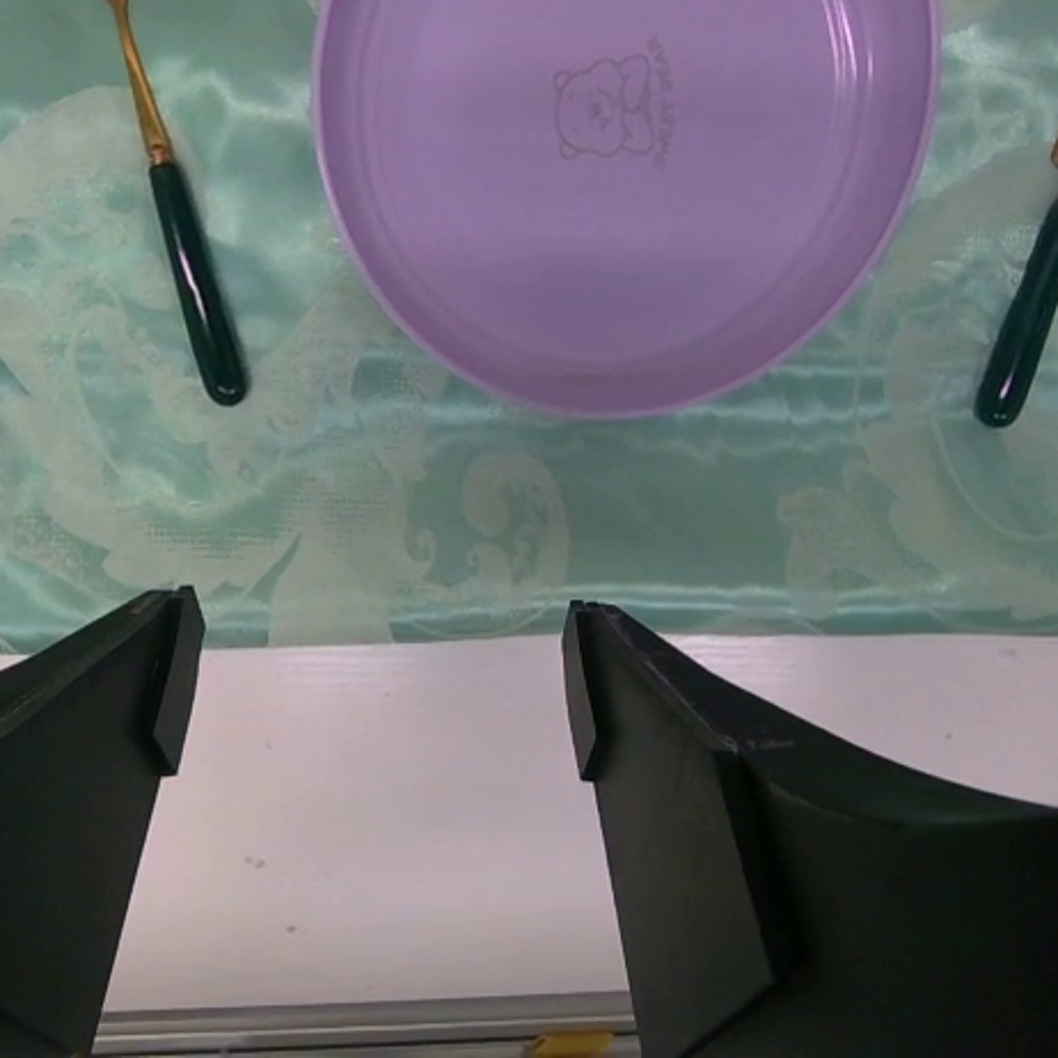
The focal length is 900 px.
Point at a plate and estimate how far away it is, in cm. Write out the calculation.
Location: (612, 175)
Opposite edges: (328, 187), (910, 187)
Span in pixels = 910 - 328 = 582 px
Real span ~ 19.2 cm
Distance from the camera = focal length * real span / span in pixels = 900 * 19.2 / 582 = 29.7 cm
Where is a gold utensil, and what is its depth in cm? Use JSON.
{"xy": [1011, 372], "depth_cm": 33.2}
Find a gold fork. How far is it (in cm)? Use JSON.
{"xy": [186, 232], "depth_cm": 29.9}
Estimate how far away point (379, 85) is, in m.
0.29
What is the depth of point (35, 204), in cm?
29.9
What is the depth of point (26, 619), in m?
0.34
